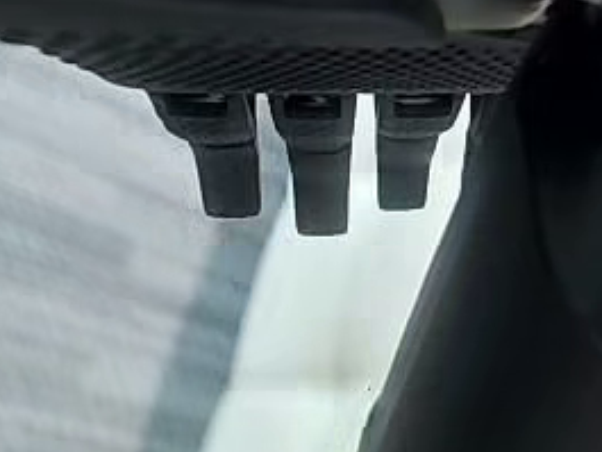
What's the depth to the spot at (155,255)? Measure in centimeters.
73.8

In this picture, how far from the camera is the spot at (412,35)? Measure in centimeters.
6.9

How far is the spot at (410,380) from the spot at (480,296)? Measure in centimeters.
1.6

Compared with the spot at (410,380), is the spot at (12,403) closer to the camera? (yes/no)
no

